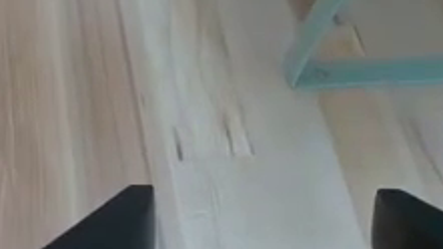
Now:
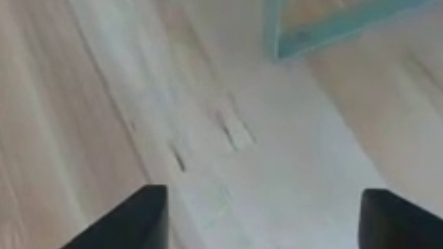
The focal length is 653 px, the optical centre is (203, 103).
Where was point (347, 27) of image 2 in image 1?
[362, 77]
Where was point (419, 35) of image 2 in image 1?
[423, 106]
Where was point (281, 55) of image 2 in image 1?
[298, 83]
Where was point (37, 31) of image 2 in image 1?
out of view
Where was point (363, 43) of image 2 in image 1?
[372, 96]
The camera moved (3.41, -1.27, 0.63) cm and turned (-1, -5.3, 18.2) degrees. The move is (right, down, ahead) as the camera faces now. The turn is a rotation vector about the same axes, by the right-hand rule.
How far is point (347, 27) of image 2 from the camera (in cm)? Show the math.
Same point in image 1: (362, 77)
Lens distortion: small
With the camera's turn undone = (362, 77) rotated by (1, 5.3, -18.2) degrees = (408, 5)
Shift in x = 408 - 347 = 61 px
Pixels from centre = 408 - 203 = 205 px
Depth = (focal length × move right - pixels from centre × move ahead) / shift = (653 × 3.41 - 205 × 0.63) / 61 = (2226.73 - 129.15) / 61 = 2097.58 / 61 = 34.4 cm
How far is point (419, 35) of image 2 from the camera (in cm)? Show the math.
Same point in image 1: (423, 106)
Lens distortion: small
With the camera's turn undone = (423, 106) rotated by (1, 5.3, -18.2) degrees = (479, 14)
Shift in x = 479 - 419 = 60 px
Pixels from centre = 479 - 203 = 276 px
Depth = (focal length × move right - pixels from centre × move ahead) / shift = (653 × 3.41 - 276 × 0.63) / 60 = (2226.73 - 173.88) / 60 = 2052.85 / 60 = 34.2 cm
